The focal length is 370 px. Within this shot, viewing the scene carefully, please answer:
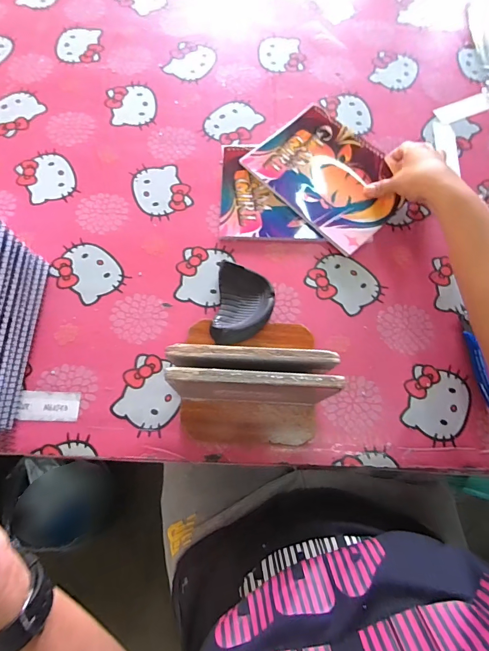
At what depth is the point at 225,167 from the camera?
1.673 feet

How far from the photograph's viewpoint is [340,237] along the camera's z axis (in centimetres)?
47.2

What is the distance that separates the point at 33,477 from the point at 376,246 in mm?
950

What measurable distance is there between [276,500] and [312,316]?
0.24 meters

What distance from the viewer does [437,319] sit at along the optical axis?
450 mm

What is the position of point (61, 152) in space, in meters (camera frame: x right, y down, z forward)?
(-0.257, -0.242, 0.517)

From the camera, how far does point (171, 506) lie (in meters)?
0.52

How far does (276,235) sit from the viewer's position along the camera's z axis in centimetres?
48.0

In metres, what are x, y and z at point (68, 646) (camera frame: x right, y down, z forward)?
(-0.122, 0.222, 0.256)

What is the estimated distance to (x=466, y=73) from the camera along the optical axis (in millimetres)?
587

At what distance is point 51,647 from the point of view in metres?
0.24

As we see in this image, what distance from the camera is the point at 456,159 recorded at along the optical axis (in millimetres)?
525

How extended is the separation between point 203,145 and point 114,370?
0.34m

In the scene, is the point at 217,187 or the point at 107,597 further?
the point at 107,597

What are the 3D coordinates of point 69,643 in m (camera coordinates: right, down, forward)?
(-0.122, 0.222, 0.257)

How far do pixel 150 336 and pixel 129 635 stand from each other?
33.59 inches

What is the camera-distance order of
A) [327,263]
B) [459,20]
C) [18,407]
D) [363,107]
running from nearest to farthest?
[18,407], [327,263], [363,107], [459,20]

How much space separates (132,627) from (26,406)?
78.4cm

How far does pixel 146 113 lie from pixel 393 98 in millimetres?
374

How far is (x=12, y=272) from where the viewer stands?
15.35 inches

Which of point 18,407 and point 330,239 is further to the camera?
point 330,239

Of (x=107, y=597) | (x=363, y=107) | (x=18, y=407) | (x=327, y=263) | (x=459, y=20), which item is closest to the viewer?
(x=18, y=407)

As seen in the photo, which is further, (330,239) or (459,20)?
(459,20)
